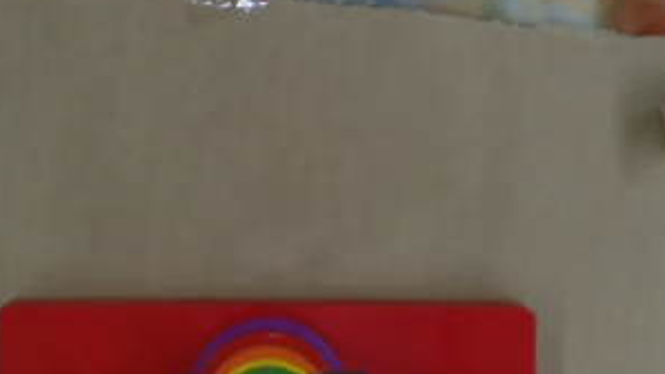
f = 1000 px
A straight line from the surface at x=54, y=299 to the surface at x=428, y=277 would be 0.128 m long.
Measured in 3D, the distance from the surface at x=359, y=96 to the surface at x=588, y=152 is 0.082 m.
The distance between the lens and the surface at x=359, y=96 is 0.346 m.
